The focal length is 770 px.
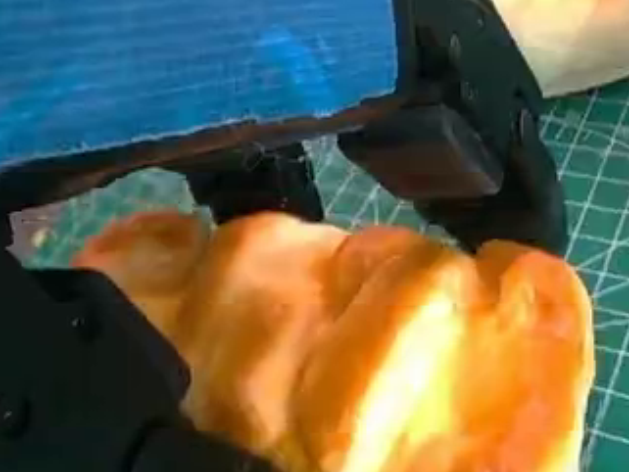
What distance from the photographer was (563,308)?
0.12 metres

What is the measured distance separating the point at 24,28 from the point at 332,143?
0.578 ft

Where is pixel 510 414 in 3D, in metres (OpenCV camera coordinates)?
(0.030, 0.027, 0.114)

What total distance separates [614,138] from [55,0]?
0.560 ft

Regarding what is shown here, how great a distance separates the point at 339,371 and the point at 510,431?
0.03 metres

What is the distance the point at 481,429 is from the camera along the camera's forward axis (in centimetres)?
11.4

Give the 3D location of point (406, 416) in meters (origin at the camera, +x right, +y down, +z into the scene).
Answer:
(0.014, 0.027, 0.116)

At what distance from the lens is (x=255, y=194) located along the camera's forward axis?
5.41 inches

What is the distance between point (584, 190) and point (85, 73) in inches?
6.09

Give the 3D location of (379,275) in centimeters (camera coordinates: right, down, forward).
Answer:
(1.1, 0.6, 12.3)

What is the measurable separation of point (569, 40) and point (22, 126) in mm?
165

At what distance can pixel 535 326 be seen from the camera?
0.12 meters

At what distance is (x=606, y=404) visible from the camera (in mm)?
153

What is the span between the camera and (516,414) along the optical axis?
11.3 cm

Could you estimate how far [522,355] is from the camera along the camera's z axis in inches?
4.66

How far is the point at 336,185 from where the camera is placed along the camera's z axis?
0.22 meters

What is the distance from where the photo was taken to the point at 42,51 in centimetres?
6.1
